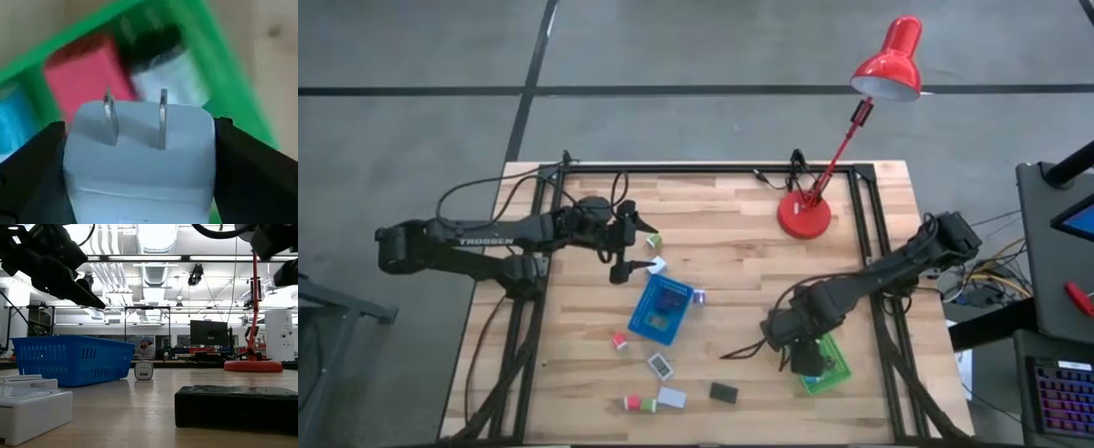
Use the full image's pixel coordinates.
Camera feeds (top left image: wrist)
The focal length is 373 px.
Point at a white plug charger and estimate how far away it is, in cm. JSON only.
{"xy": [138, 190], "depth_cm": 8.6}
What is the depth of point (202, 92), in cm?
16.6
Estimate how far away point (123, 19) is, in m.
0.177
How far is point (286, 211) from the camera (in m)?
0.065
